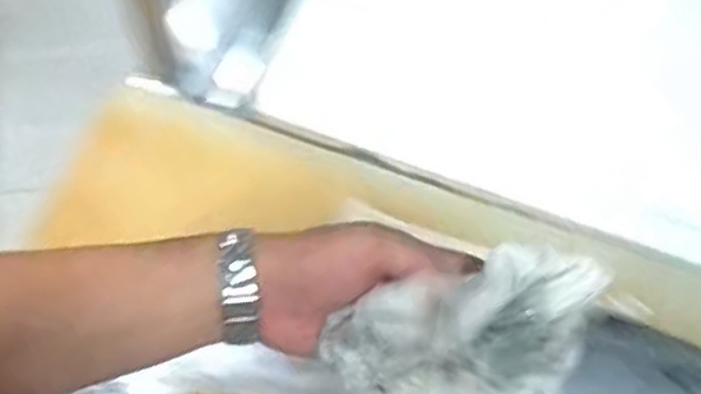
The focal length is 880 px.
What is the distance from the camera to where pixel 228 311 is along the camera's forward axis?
1.524ft

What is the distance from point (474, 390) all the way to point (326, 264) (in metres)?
0.098

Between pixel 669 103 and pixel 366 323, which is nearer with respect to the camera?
pixel 366 323

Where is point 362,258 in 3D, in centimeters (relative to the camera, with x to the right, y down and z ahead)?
(0.6, 3.1, 44.5)

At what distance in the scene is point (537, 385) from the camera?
1.472 ft

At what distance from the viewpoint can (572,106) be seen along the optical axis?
890 millimetres

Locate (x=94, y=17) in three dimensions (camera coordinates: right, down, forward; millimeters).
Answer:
(-494, -347, 1690)

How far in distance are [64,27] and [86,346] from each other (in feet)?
4.518

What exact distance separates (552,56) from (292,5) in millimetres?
266

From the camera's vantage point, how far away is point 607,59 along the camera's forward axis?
0.904m

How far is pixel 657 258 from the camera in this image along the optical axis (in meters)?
0.724

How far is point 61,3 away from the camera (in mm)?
1672

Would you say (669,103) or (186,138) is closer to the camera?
(186,138)

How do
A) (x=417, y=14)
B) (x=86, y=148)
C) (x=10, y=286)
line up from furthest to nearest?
(x=417, y=14), (x=86, y=148), (x=10, y=286)

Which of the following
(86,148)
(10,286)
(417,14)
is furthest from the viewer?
(417,14)

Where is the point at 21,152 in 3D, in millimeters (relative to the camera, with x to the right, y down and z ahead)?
(-662, -90, 1741)

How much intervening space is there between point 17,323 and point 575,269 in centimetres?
28.0

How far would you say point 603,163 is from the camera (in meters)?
0.881

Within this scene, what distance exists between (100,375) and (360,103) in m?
0.458

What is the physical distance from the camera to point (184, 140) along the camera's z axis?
78.8cm

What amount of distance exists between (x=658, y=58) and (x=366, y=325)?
589 mm

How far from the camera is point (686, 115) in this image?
2.931 feet
